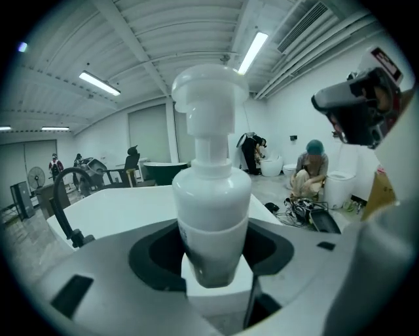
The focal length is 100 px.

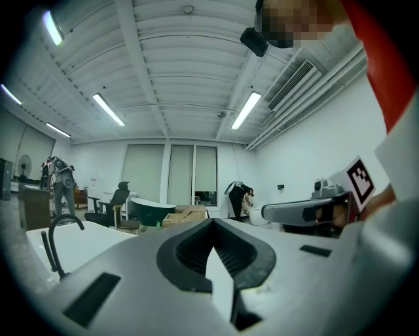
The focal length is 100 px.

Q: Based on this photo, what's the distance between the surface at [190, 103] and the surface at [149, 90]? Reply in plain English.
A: The distance is about 0.94m.
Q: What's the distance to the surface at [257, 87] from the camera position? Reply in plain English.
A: Close to 1.54m.
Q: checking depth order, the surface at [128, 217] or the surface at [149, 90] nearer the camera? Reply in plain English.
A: The surface at [149, 90].
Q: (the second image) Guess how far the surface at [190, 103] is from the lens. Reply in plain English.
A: Roughly 2.07m from the viewpoint.
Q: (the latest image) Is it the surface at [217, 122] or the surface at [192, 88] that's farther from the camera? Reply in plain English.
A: It's the surface at [217, 122].
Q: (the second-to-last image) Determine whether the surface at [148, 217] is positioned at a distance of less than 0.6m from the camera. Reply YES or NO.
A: YES
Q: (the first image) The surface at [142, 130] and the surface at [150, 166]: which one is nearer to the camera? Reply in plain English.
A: I'd say the surface at [150, 166].
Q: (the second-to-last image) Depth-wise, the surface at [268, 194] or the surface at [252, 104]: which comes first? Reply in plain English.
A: the surface at [268, 194]
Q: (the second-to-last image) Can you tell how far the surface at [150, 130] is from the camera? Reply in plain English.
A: The camera is 2.92m from the surface at [150, 130].
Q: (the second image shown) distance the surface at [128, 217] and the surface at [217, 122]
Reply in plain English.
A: Best guess: 3.80m.
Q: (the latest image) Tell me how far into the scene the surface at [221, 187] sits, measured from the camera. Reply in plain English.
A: That's 3.27m.
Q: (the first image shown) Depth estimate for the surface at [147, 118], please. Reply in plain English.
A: About 2.83m.
